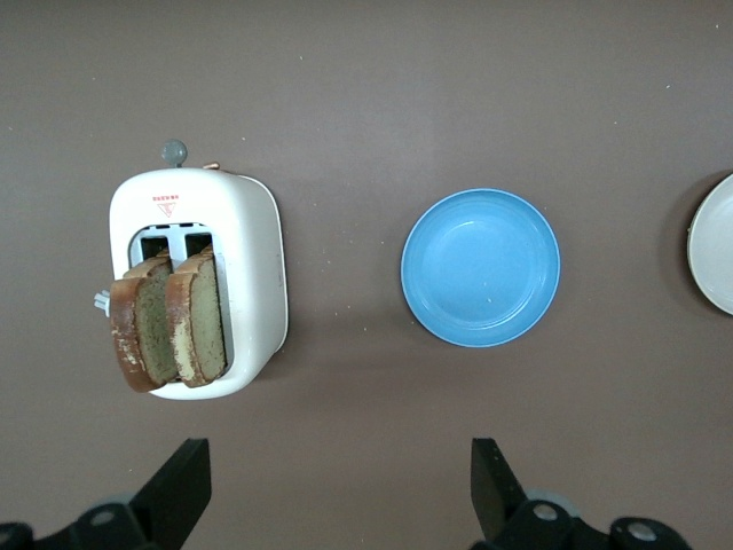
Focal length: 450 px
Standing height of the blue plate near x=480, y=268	17 millimetres.
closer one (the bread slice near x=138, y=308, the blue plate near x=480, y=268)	The bread slice.
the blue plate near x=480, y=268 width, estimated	197 millimetres.
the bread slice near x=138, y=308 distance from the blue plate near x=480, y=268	391 millimetres.
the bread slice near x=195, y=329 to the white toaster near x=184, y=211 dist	114 millimetres.
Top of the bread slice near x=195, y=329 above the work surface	233 millimetres.
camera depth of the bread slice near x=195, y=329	359 millimetres.
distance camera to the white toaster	402 millimetres.
